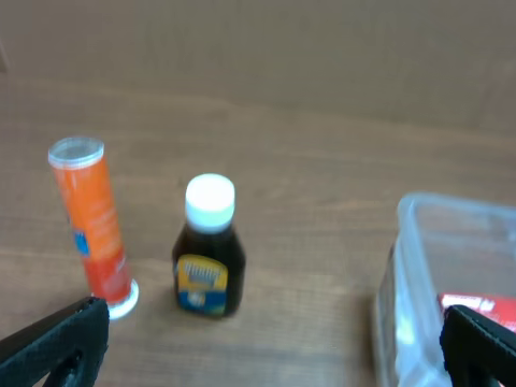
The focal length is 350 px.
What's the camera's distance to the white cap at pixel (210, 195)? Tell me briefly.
Looks like 0.211 m.
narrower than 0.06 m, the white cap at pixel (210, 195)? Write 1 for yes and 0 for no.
1
